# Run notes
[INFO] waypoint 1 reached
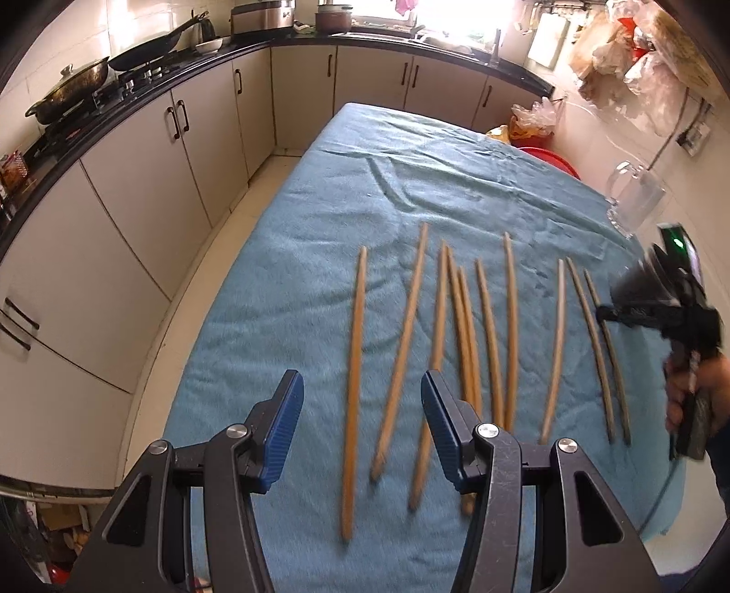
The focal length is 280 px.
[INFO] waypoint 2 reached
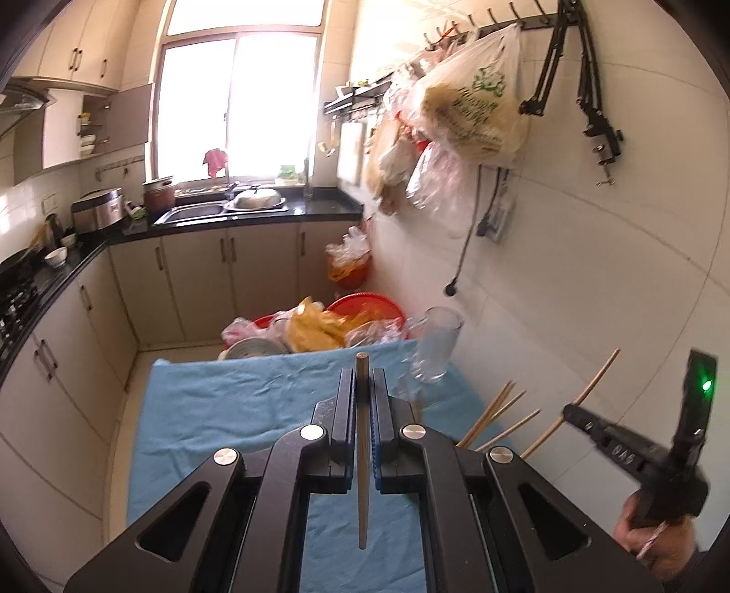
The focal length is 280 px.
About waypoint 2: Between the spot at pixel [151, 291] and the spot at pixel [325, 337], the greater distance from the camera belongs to the spot at pixel [151, 291].
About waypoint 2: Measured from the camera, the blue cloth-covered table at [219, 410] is 45.4 centimeters away.
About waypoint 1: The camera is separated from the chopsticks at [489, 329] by 22.6 centimeters.
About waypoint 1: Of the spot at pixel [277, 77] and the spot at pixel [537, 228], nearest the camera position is the spot at pixel [537, 228].
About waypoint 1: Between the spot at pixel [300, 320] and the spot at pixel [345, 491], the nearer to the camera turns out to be the spot at pixel [345, 491].
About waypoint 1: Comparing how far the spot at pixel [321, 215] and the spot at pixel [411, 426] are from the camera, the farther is the spot at pixel [321, 215].
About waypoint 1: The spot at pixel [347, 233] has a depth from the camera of 26.6 centimeters.
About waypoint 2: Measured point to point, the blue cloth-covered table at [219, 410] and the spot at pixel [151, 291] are 123.0 centimeters apart.
